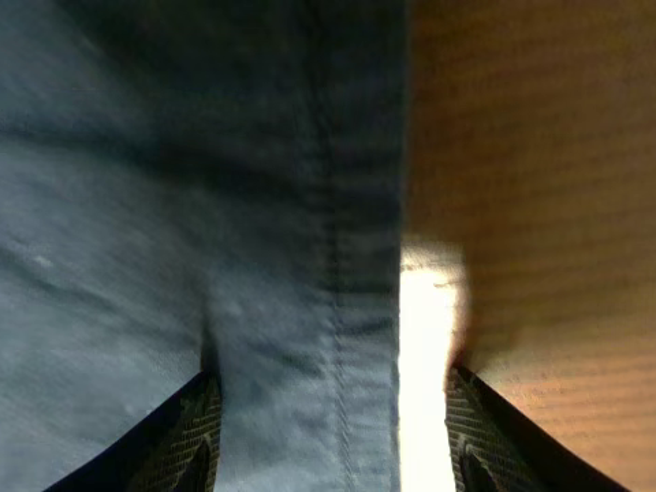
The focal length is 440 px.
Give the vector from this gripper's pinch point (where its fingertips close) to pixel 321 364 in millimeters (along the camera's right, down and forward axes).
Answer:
(-2, -9, -1)

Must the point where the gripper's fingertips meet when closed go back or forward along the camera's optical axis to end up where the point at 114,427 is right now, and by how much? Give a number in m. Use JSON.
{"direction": "forward", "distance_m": 0.018}

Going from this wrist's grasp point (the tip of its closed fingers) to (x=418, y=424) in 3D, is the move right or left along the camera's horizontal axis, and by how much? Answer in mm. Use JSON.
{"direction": "right", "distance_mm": 20}

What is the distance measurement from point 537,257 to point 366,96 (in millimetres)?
40

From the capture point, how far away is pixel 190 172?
0.074 meters

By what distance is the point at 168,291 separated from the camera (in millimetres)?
88

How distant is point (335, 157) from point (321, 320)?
0.111 feet

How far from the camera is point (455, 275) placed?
80 mm

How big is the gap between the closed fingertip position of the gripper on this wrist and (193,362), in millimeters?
31

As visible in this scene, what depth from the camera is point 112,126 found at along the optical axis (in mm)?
71

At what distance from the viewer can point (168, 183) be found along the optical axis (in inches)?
2.97

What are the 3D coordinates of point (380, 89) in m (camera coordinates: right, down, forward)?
(0.008, -0.023, 0.064)

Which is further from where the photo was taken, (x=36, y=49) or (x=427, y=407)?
(x=427, y=407)

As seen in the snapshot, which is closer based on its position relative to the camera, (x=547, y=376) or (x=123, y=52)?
(x=123, y=52)

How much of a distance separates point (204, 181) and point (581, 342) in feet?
0.251

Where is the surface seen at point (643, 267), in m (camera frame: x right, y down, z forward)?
(0.054, 0.004, 0.075)

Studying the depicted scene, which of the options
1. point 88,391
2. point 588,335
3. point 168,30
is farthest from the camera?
point 88,391

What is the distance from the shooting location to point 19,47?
0.216ft

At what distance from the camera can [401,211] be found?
0.243ft

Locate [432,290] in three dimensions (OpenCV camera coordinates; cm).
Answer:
(1.9, 0.8, 8.2)

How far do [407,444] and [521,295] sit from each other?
0.049 metres

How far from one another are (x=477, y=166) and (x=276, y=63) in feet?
0.112

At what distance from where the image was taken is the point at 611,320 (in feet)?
0.268

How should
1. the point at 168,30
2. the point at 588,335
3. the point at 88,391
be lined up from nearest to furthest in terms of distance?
the point at 168,30 < the point at 588,335 < the point at 88,391

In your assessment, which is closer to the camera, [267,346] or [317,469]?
[267,346]

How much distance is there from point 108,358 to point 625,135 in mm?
108

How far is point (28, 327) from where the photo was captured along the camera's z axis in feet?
0.317
